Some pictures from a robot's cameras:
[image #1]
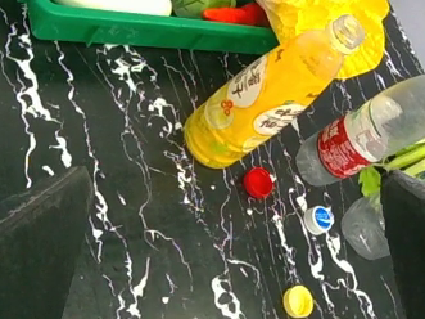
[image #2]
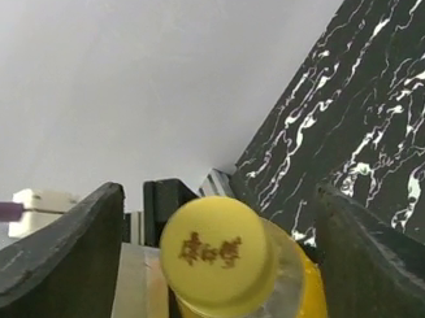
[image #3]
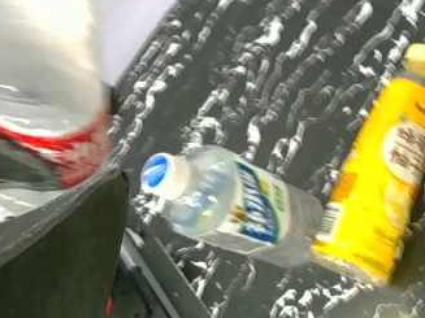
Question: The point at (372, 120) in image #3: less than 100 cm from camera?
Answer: yes

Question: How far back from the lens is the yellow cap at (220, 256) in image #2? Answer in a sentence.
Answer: The distance between the camera and the yellow cap at (220, 256) in image #2 comes out to 13.6 cm.

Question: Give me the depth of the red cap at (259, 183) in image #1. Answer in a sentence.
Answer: From where the picture was taken, the red cap at (259, 183) in image #1 is about 54.8 cm away.

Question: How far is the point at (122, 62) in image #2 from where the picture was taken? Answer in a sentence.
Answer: The z-distance from the camera to the point at (122, 62) in image #2 is 75.8 cm.

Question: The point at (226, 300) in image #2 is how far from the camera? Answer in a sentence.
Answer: From the lens, the point at (226, 300) in image #2 is about 13.4 cm away.

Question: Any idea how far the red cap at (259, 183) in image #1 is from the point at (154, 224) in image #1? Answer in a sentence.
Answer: Taking depth into account, the red cap at (259, 183) in image #1 and the point at (154, 224) in image #1 are 13.4 cm apart.

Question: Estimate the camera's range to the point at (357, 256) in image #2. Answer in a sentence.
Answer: The camera is separated from the point at (357, 256) in image #2 by 9.8 cm.

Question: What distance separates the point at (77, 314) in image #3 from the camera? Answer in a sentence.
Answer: Measured from the camera, the point at (77, 314) in image #3 is 11.9 cm away.

